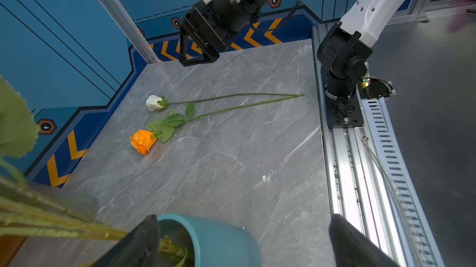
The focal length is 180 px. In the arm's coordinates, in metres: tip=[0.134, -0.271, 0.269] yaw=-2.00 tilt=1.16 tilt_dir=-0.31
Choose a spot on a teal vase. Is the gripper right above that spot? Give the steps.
Teal vase: at (225, 249)
Going straight down, the gripper lands at: (284, 258)
Error right in the image ~ -0.040 m
Error up in the image ~ -0.002 m
Image right, in the arm's axes = (cos(yaw), sin(yaw)) = (cos(-2.00), sin(-2.00)) = (-0.416, -0.909)
Image up, in the arm's axes = (-sin(yaw), cos(yaw)) = (0.909, -0.416)
Move = error right * image right + error up * image up = -0.040 * (-0.416, -0.909) + (-0.002) * (0.909, -0.416) = (0.015, 0.037) m
New position = tip + move = (0.134, -0.271) + (0.015, 0.037) = (0.149, -0.234) m
Length of the move = sqrt(0.015**2 + 0.037**2) = 0.040 m
Lined up (within 0.02 m)? 0.040 >= 0.02, so no
